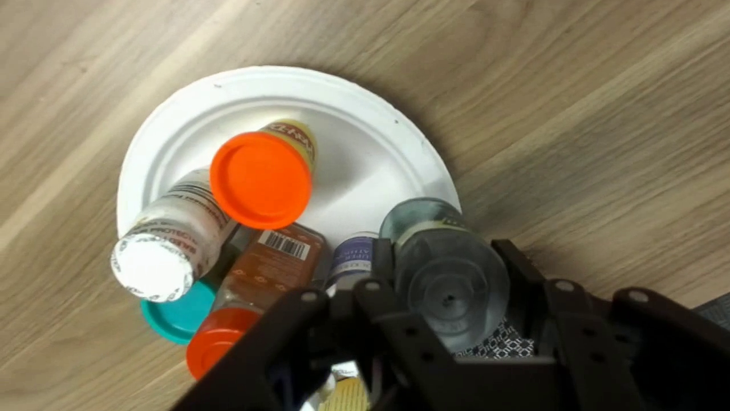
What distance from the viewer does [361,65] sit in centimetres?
23.4

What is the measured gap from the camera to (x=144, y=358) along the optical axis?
348 mm

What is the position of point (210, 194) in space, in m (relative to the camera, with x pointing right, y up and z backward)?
(-0.088, 0.007, -0.234)

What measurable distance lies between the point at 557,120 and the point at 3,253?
1.299 ft

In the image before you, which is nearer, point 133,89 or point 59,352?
point 133,89

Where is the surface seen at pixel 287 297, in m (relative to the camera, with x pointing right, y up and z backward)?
(-0.023, -0.025, -0.119)

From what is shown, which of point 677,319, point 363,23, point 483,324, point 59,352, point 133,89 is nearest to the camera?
point 677,319

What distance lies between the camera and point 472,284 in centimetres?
14.7

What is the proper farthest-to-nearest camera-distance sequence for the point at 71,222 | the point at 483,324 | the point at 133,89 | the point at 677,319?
the point at 71,222, the point at 133,89, the point at 483,324, the point at 677,319

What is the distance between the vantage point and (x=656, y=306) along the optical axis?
0.113 meters

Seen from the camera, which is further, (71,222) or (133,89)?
(71,222)

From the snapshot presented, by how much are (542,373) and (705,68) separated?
22.0cm

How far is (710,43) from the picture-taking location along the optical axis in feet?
0.708

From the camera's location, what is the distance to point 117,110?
0.846ft

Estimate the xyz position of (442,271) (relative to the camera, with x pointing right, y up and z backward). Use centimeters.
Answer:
(2.6, -2.2, -14.5)

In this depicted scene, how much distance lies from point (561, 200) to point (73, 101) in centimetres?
30.7

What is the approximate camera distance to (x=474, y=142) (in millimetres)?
248

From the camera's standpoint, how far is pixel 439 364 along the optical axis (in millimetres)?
86

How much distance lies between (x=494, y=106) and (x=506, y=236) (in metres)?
0.086

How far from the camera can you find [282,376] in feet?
0.311

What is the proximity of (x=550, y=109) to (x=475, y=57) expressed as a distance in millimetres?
52

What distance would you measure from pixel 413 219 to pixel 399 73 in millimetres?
97
